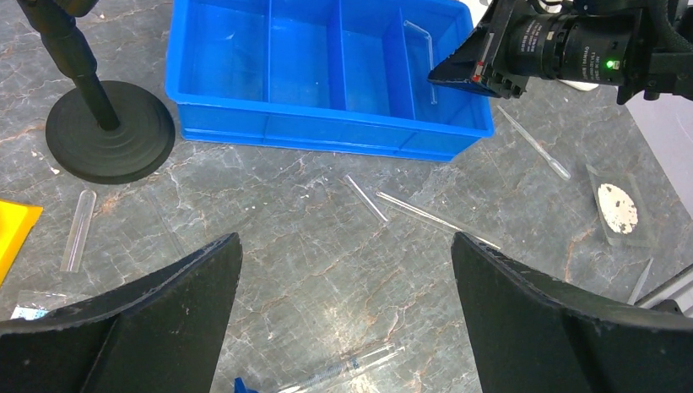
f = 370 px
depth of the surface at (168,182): 37.3 centimetres
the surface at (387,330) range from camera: 39.5 centimetres
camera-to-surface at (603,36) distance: 28.7 centimetres
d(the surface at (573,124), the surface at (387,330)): 47.6 centimetres
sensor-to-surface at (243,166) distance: 40.3 centimetres
